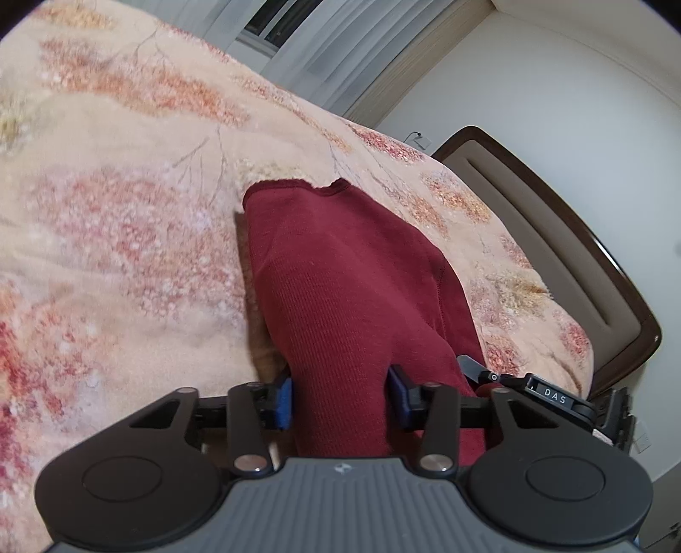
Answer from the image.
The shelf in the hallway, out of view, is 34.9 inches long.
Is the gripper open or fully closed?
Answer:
The gripper is open, with a gap between its two fingers.
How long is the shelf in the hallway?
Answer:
34.9 inches
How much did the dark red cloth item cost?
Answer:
I can't tell its price from the photo.
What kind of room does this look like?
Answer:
A bedroom
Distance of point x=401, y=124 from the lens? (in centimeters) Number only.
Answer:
248.6
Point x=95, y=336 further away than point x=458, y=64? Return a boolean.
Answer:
False
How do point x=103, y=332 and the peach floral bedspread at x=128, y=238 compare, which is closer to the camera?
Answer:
point x=103, y=332
